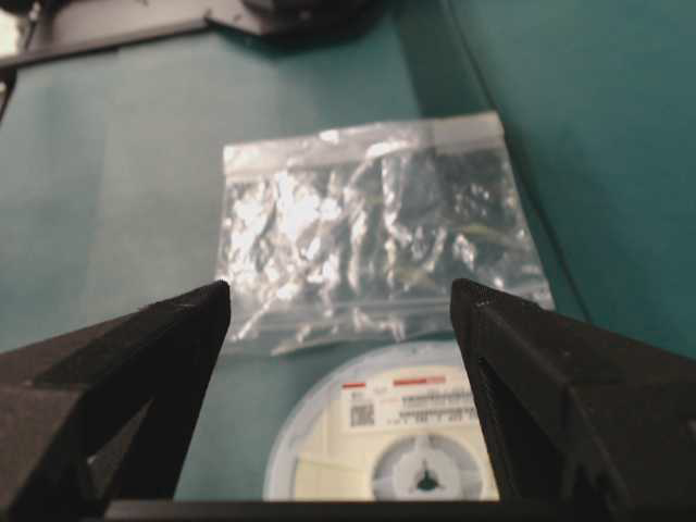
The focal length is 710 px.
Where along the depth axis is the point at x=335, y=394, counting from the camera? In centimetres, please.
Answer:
about 41.6 cm
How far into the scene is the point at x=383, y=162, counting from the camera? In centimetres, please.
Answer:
about 53.6 cm
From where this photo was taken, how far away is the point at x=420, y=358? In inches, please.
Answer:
about 16.7 in
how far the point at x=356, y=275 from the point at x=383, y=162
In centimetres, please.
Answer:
about 10.8 cm
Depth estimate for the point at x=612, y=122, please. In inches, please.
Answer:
about 20.9 in
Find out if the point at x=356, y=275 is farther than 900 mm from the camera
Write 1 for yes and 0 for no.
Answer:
0
